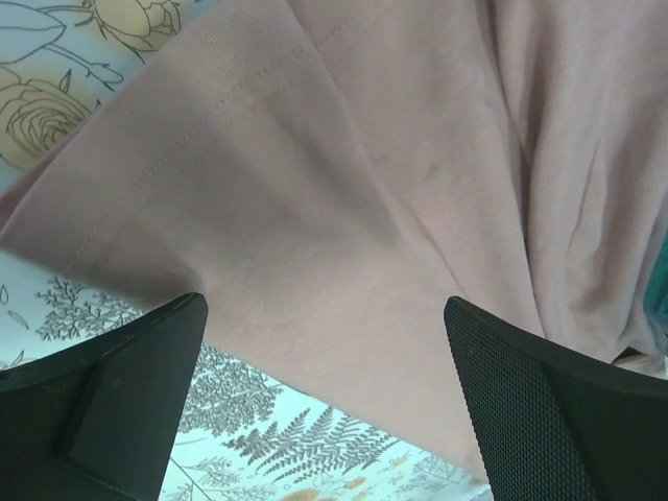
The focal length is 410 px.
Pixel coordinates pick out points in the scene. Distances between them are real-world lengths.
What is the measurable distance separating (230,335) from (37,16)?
4.89 inches

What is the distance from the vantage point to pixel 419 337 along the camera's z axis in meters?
0.232

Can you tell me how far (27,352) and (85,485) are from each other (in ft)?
0.301

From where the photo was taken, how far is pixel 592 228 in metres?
0.221

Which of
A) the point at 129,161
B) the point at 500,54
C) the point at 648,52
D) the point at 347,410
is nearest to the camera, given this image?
the point at 129,161

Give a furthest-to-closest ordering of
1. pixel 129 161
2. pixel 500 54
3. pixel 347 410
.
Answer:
pixel 347 410, pixel 500 54, pixel 129 161

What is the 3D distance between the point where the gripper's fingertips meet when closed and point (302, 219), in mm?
32

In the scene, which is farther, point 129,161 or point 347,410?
point 347,410

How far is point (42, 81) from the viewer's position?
10.0cm

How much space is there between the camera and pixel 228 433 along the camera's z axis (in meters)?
0.230

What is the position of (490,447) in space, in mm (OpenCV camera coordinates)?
(44, 52, 109)

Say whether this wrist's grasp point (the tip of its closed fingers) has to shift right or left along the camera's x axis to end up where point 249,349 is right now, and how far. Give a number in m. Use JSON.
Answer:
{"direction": "left", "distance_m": 0.033}

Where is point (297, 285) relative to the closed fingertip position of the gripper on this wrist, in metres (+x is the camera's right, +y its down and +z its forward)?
(-0.010, -0.005, 0.023)

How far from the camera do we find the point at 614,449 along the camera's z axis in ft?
0.202

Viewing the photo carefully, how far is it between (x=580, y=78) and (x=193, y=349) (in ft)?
0.572

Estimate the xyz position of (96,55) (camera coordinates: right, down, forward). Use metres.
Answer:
(-0.057, -0.049, 0.100)

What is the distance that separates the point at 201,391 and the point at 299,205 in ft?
0.363

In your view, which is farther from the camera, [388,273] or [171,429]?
[388,273]

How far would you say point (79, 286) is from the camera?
0.455 feet

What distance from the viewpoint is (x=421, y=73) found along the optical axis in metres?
0.134

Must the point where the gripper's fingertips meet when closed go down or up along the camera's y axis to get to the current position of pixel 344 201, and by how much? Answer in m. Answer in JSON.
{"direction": "up", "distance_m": 0.037}

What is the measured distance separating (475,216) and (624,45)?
0.084 metres

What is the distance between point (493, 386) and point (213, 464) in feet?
0.660

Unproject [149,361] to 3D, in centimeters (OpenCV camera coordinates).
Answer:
(-4.5, 2.8, 10.5)

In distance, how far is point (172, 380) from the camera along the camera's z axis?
0.393 feet

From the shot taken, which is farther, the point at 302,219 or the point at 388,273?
the point at 388,273

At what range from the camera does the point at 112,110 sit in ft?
0.352
